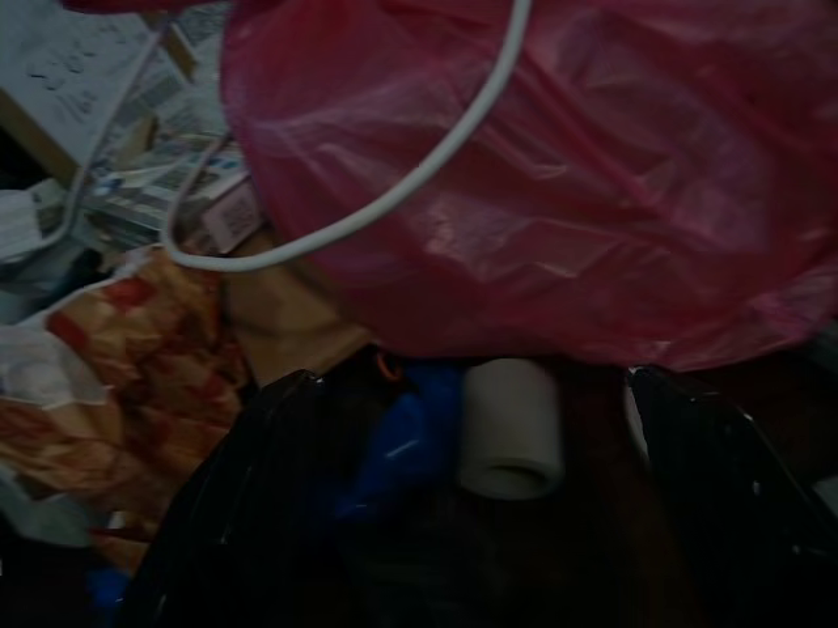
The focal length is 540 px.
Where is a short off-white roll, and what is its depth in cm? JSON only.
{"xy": [510, 432], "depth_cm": 15.8}
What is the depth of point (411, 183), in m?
0.130
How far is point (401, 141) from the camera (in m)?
0.135
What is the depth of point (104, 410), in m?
0.133
